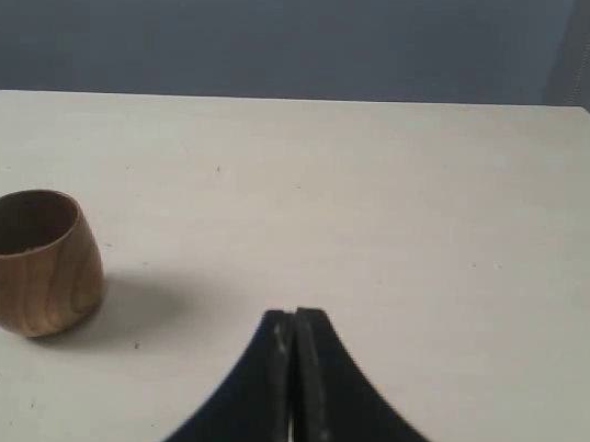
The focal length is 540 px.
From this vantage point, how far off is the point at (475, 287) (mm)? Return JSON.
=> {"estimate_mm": 409}
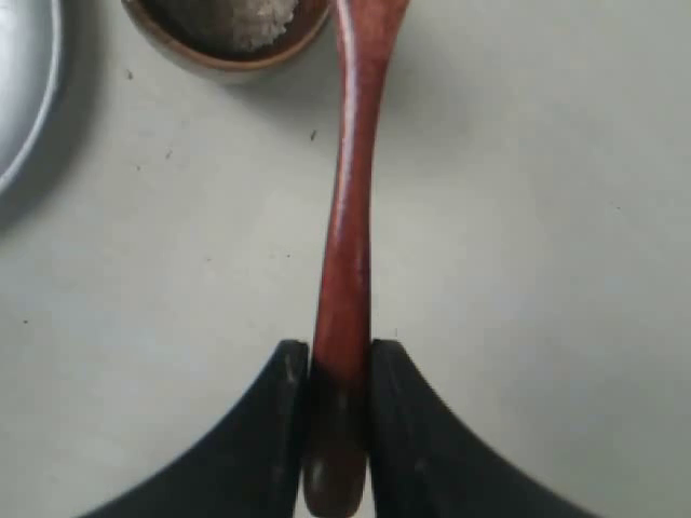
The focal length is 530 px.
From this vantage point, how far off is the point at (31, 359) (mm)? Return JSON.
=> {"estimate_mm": 244}
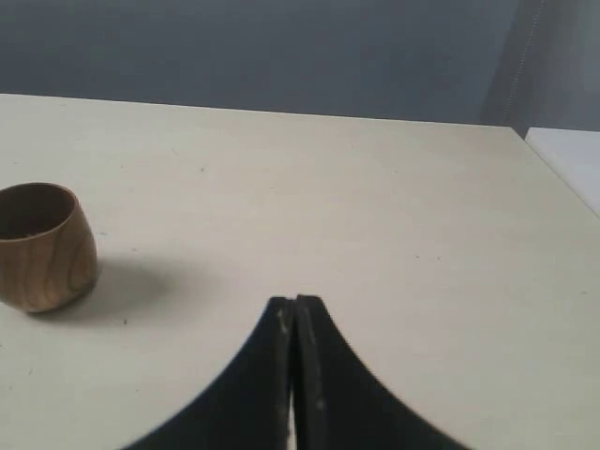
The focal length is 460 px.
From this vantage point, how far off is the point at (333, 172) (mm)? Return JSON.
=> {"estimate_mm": 552}
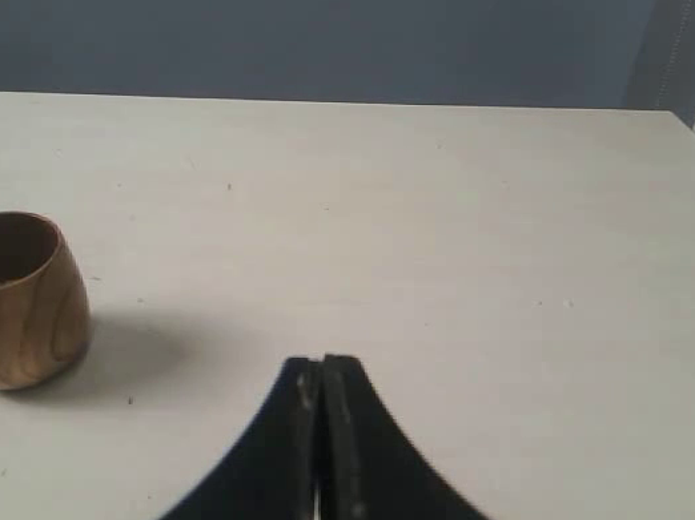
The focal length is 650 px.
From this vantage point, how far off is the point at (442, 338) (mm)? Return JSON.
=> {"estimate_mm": 404}
